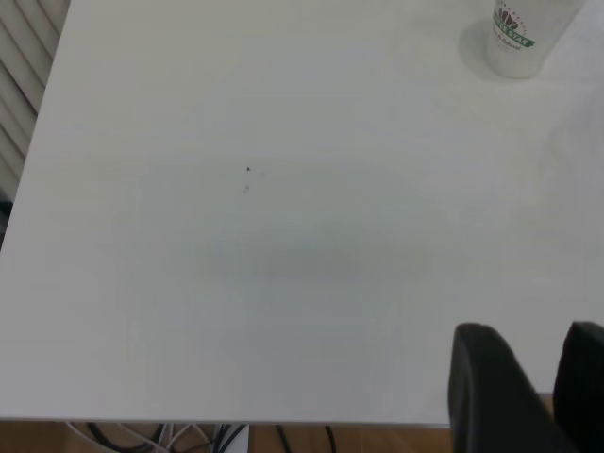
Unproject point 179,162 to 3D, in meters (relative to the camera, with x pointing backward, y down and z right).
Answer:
(-0.565, -0.069, -0.125)

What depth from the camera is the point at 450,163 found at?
0.558 meters

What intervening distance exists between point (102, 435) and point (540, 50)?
120.7cm

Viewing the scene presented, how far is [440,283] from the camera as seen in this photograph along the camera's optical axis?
503mm

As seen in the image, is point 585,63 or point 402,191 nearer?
point 402,191

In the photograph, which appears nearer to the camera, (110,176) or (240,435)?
(110,176)

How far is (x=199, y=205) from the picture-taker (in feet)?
1.781

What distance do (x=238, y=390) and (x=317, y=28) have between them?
39.8 centimetres

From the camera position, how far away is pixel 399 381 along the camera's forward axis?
0.466m

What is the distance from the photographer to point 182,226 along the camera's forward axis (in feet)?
1.751

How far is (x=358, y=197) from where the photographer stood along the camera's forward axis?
0.543 m

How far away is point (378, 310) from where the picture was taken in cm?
49.4

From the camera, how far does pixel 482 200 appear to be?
1.769ft

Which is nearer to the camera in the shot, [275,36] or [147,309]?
[147,309]

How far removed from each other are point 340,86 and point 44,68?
1.417 ft

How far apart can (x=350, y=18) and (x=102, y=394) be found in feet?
1.512

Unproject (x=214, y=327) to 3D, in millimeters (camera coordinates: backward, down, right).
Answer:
(-490, 80, -79)

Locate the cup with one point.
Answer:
(519, 38)
